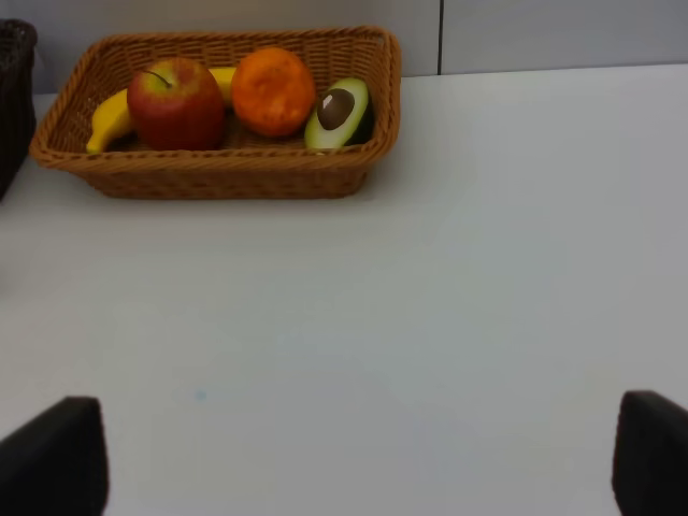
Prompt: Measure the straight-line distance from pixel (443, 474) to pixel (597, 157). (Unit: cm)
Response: 32

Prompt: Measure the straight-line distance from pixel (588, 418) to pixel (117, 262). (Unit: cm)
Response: 36

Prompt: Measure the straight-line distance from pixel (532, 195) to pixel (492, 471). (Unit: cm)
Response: 24

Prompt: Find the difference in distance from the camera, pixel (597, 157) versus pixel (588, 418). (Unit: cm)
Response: 16

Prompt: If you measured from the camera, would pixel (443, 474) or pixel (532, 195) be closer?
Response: pixel (443, 474)

